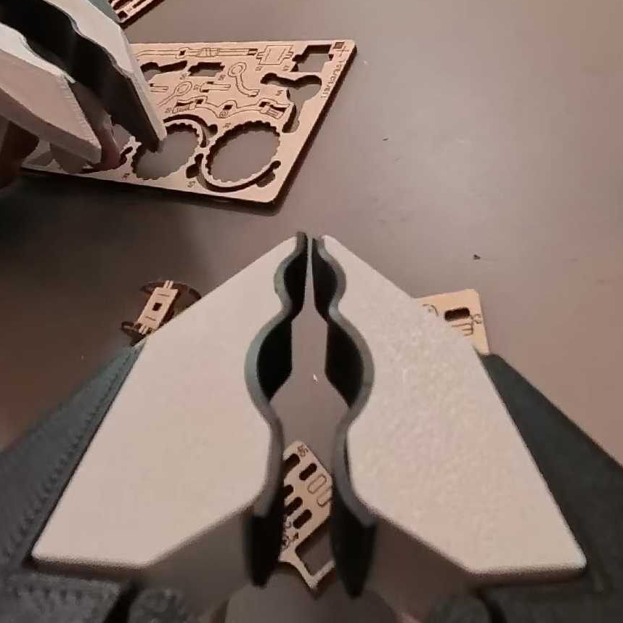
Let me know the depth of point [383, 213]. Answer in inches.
approximately 8.1 in
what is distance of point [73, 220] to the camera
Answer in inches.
approximately 10.4 in
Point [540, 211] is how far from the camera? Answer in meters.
approximately 0.186 m
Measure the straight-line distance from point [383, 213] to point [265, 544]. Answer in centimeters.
approximately 15.1 cm
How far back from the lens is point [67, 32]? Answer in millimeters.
approximately 201 mm
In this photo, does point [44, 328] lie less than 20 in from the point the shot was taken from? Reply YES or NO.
YES
